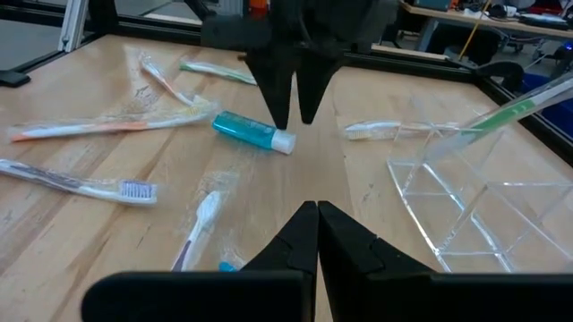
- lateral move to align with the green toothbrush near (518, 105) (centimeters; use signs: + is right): 17
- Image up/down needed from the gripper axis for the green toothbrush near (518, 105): up
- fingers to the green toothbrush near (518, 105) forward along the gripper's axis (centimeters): 13
